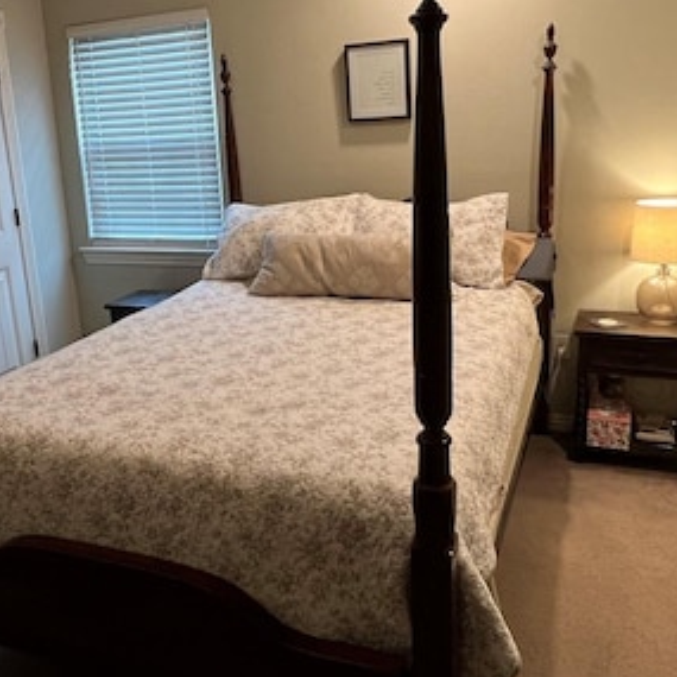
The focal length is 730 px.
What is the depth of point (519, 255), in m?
2.983
